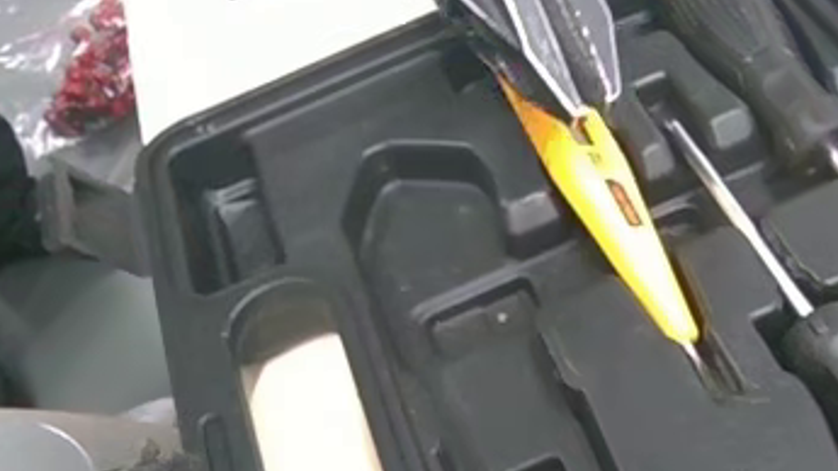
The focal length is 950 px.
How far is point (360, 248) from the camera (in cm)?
24.6
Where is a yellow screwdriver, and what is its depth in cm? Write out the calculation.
Location: (637, 248)
Edge pixels: (584, 223), (640, 190)
Size in pixels = sqrt((640 - 584)^2 + (223 - 190)^2) = 65 px
True size: about 1.6 cm
Distance = focal length * true size / size in pixels = 950 * 1.6 / 65 = 23.4 cm
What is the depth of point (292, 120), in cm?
26.8
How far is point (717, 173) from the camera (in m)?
0.232
